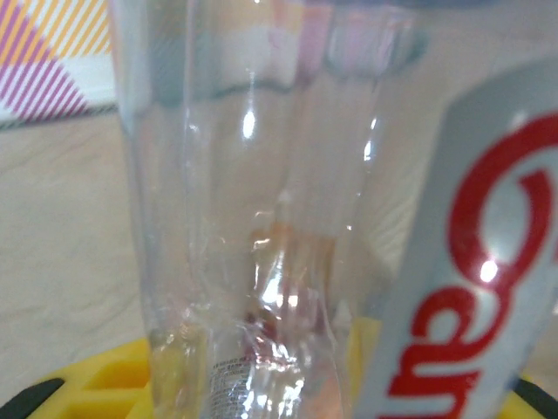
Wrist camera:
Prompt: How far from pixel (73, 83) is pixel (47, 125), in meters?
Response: about 0.072 m

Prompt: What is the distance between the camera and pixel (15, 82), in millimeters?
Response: about 386 mm

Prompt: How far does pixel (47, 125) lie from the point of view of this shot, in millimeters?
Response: about 435 mm

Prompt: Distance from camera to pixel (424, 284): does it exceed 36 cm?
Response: nope

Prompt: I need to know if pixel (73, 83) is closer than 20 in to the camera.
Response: yep

